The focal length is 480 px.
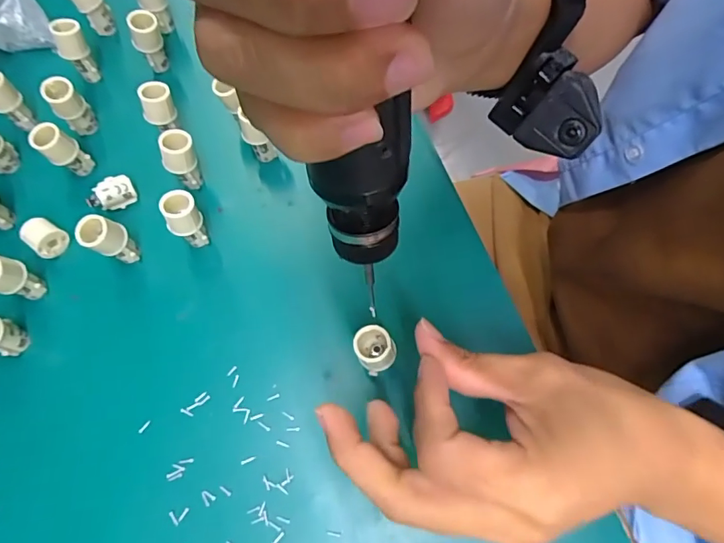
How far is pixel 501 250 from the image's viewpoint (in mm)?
487

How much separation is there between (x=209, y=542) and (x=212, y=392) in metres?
0.07

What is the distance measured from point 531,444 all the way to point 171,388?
0.20 m

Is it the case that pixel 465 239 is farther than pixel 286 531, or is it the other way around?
pixel 465 239

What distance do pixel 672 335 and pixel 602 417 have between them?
0.17m

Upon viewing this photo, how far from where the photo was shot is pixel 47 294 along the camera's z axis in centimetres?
29.8

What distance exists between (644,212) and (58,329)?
0.37m

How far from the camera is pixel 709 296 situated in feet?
0.83

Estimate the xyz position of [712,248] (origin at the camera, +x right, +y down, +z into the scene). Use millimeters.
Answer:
(180, -12, 246)

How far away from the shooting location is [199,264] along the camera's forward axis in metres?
0.30

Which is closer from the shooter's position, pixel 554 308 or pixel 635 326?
pixel 635 326

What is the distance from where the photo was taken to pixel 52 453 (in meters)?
0.26

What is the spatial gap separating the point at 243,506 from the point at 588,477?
17.1 centimetres

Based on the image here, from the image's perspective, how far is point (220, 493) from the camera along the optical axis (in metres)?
0.25

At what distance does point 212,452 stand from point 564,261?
0.29m

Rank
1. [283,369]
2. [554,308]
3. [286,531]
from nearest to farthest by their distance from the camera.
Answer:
[286,531] < [283,369] < [554,308]

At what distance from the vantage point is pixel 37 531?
24.6cm

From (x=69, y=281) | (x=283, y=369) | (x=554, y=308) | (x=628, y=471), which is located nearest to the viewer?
(x=628, y=471)

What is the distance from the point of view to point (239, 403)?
0.27 metres

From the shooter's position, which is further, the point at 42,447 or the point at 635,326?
the point at 635,326

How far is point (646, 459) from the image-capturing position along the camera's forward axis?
18.1cm

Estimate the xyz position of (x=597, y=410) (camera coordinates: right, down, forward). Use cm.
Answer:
(8.8, 5.2, 17.9)

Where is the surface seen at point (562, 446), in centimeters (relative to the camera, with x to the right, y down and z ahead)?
(7.0, 6.2, 16.8)
